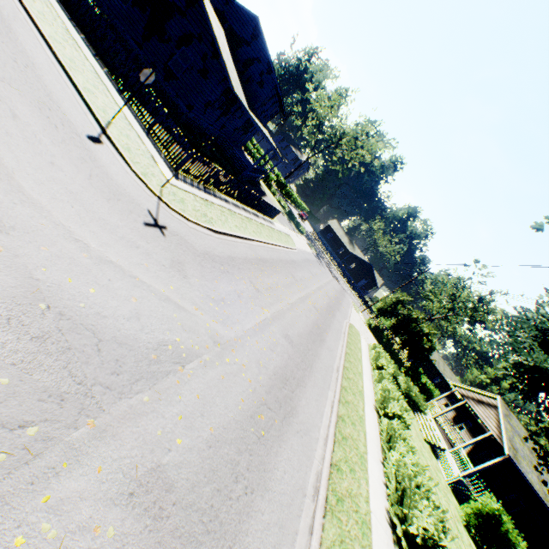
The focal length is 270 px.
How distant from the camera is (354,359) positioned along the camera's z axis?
61.8ft

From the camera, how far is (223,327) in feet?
25.9

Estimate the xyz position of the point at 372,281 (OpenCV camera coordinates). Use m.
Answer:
(24.62, 1.83, 68.81)

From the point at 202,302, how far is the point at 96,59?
1367 cm

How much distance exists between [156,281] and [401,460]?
38.9 ft

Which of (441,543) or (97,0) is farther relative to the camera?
(97,0)

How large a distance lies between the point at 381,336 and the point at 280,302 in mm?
30923

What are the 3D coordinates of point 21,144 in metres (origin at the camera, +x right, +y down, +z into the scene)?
(-5.33, -2.73, 5.77)

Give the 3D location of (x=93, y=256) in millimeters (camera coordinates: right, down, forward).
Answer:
(-3648, -371, 5520)

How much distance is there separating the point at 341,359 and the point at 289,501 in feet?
35.9

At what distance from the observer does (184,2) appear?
1775cm

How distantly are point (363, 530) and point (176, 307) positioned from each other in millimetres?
7609

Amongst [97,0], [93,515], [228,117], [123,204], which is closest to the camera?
[93,515]

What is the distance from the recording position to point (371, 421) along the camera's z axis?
534 inches

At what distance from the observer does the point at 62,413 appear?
3.51 meters

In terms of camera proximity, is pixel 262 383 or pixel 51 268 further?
pixel 262 383

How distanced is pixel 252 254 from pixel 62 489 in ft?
40.2

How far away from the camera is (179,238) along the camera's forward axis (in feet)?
29.6

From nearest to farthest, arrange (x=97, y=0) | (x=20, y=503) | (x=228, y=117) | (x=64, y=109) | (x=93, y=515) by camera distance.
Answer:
(x=20, y=503) → (x=93, y=515) → (x=64, y=109) → (x=97, y=0) → (x=228, y=117)

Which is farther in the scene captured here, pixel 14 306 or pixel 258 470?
pixel 258 470

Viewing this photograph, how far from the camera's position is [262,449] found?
6145mm

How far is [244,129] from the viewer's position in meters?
32.1

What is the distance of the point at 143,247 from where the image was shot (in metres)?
7.08
